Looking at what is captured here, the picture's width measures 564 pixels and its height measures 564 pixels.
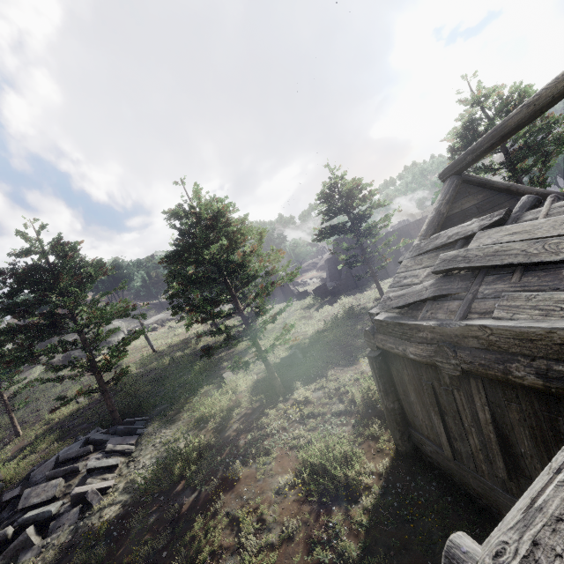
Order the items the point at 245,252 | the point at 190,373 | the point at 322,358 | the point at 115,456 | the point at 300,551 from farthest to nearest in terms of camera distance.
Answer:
the point at 190,373
the point at 322,358
the point at 115,456
the point at 245,252
the point at 300,551

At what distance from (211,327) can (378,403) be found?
27.2 metres

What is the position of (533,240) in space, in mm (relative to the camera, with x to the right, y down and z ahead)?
(3642, -606, 4082)

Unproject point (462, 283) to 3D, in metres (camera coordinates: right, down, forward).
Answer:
(3.15, 0.02, 4.93)

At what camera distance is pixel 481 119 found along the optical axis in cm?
1475

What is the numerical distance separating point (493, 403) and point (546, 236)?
2526mm

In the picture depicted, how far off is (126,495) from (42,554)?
8.12 ft

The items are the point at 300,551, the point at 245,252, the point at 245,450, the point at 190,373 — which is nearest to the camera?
the point at 300,551

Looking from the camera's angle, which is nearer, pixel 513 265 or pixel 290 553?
pixel 513 265

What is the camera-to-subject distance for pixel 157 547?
23.4 feet

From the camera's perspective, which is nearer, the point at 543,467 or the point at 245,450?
the point at 543,467

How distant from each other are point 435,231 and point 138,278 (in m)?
71.3

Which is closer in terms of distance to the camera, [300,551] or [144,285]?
[300,551]

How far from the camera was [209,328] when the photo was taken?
3375cm

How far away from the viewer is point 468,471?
17.2 ft

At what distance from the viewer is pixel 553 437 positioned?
354 centimetres

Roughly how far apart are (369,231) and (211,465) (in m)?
16.1

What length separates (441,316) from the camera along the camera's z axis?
4.91 m

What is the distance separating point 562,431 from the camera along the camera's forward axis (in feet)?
11.2

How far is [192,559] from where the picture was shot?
254 inches

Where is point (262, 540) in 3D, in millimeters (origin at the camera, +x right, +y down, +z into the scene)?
(-428, 5582, 6086)

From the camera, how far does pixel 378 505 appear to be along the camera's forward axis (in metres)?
6.00

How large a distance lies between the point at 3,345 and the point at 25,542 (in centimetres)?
805
